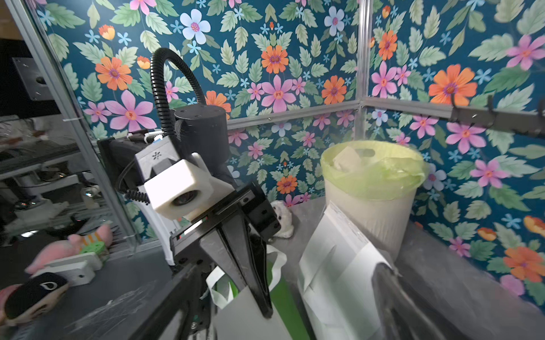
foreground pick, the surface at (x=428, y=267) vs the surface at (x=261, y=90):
The surface at (x=428, y=267).
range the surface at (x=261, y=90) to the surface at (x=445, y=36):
566 millimetres.
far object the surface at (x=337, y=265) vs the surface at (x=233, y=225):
The surface at (x=337, y=265).
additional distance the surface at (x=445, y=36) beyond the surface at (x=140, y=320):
449 millimetres.
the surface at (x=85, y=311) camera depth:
536 millimetres.
